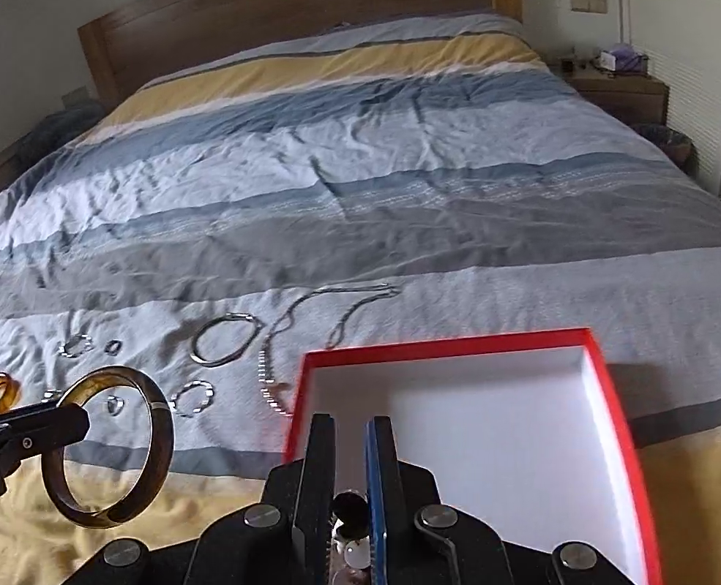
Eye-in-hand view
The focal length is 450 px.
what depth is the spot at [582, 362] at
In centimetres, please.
Looks like 29.4cm.

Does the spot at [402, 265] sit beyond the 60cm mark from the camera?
no

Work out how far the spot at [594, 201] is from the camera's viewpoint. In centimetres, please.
About 48.4cm.

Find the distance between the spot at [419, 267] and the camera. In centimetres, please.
I'd estimate 42.8cm.

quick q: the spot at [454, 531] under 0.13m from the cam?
yes

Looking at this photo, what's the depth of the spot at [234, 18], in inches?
59.6in or so.

